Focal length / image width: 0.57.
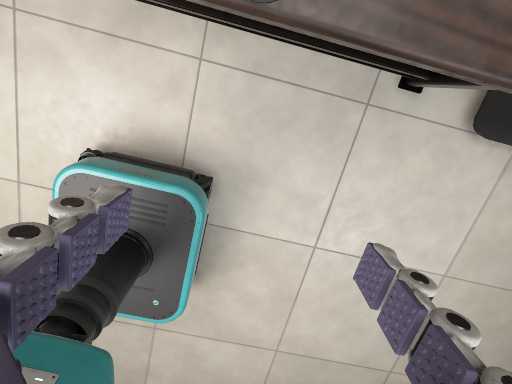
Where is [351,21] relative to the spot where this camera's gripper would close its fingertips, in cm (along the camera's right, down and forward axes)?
(10.1, -19.6, 15.7)

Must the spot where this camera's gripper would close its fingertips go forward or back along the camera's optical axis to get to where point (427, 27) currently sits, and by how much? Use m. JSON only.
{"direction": "forward", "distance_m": 0.159}

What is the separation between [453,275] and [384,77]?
91.9cm

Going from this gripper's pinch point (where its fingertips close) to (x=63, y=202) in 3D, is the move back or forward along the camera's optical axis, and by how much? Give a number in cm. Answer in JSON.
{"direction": "back", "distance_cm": 3.9}

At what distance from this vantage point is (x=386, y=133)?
1.093 m

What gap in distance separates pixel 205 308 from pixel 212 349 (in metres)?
0.251

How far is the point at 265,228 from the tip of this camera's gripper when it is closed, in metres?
1.087

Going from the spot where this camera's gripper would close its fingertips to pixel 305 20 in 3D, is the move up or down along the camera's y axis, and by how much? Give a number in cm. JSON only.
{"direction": "up", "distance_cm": 19.7}

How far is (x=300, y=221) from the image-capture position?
1.217 meters

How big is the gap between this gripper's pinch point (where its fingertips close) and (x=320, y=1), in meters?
0.269

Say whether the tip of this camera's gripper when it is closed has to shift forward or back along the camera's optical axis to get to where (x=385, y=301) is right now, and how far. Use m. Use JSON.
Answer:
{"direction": "back", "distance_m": 0.023}

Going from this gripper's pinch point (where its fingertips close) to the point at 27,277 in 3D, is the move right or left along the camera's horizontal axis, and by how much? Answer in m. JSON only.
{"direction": "left", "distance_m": 0.056}

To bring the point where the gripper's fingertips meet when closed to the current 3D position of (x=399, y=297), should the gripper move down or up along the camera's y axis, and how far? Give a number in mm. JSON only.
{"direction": "down", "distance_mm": 20}

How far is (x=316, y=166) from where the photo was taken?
113.6 cm

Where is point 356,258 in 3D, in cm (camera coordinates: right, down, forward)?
(43.1, 28.5, 128.0)

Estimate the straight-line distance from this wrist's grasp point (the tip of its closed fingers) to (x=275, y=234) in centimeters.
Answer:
110.3

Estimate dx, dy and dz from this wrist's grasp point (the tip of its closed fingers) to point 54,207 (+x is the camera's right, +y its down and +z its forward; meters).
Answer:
(-0.068, -0.016, -0.042)

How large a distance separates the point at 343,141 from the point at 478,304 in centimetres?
102.6

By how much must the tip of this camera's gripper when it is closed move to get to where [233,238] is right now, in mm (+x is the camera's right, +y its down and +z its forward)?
(-90, 172, 1094)

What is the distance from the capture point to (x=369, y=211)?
3.946 feet
